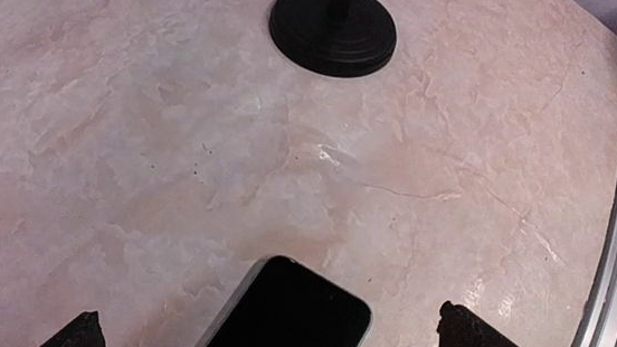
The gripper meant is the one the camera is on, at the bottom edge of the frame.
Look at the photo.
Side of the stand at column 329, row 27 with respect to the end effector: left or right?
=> right
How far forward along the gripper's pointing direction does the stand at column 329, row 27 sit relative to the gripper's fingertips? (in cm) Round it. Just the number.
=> 26
